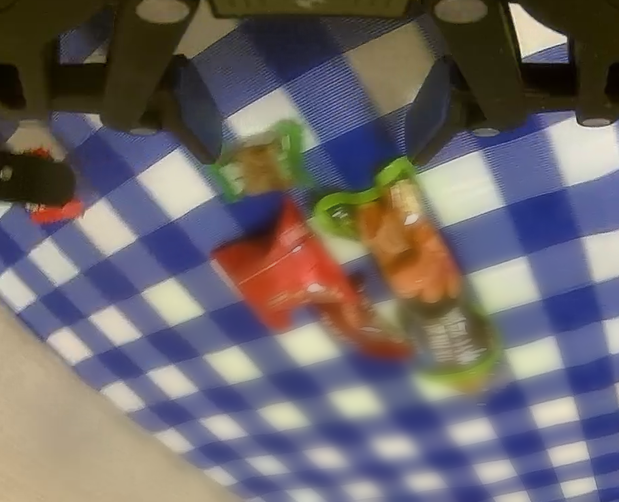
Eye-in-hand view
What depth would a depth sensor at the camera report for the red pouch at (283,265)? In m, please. 0.201 meters.
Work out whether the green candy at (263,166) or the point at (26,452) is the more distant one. The point at (26,452).
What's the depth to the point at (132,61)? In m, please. 0.074 meters.
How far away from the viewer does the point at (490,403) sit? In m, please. 0.271 meters.
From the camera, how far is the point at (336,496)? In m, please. 0.380 meters.
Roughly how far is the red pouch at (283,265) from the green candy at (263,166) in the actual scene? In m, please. 0.040 meters.
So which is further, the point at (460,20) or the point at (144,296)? The point at (144,296).
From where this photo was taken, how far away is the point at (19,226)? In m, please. 0.257 meters.
